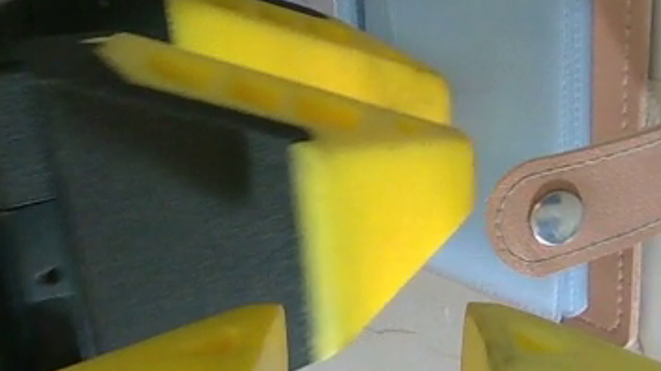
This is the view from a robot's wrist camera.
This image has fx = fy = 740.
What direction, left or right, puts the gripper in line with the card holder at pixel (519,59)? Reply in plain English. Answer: With the gripper as reference, the card holder at pixel (519,59) sits to the right.
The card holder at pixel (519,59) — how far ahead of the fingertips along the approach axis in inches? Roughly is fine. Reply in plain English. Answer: To be level with the card holder at pixel (519,59), the gripper must still advance 3 inches.
